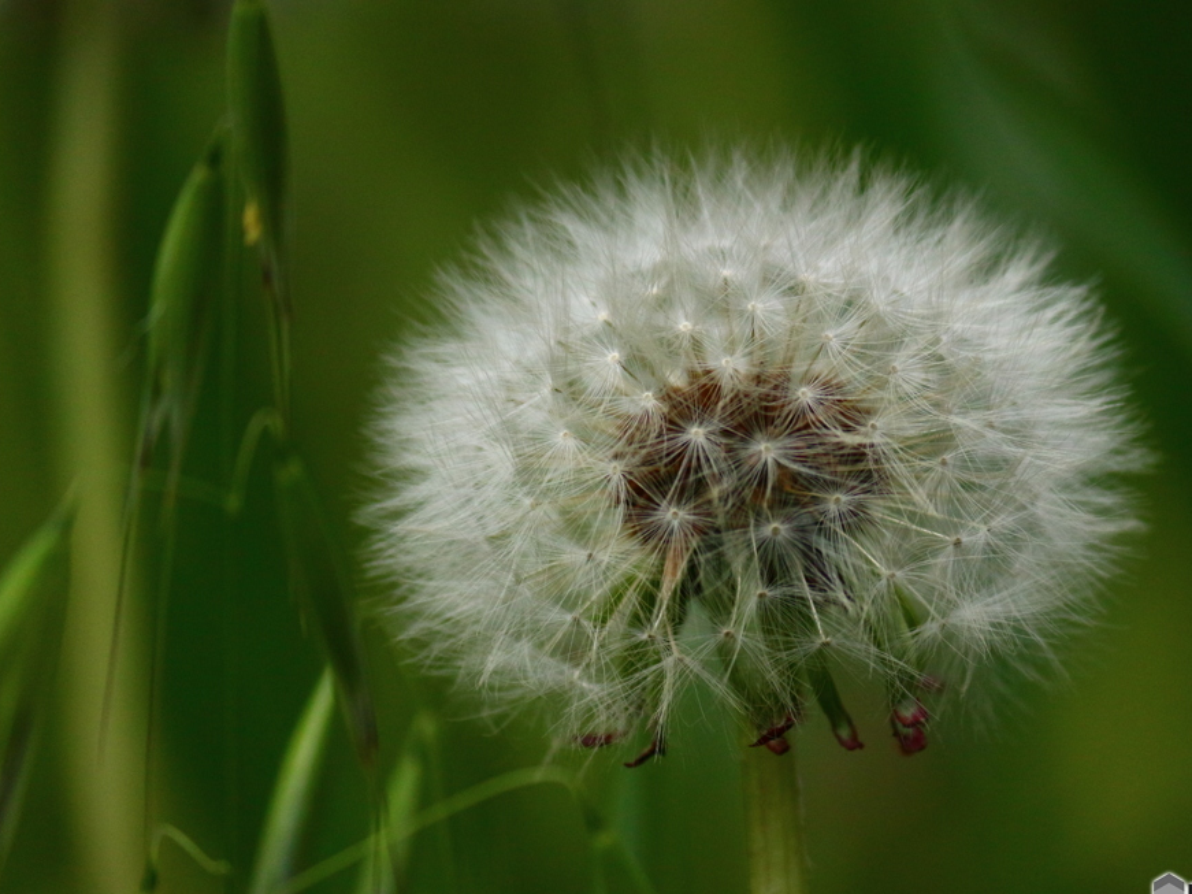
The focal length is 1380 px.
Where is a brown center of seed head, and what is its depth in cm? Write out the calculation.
Position in the image: (750, 471)
Endpoints: (622, 463), (884, 477)
Apparent size = √((884 − 622)² + (477 − 463)²) = 262 px
Physical size ≈ 1.5 cm
Depth = focal length × physical size ÷ apparent size = 1380 × 1.5 ÷ 262 = 7.9 cm
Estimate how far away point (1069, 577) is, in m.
0.089
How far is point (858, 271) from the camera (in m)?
0.086
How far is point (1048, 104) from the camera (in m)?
0.111
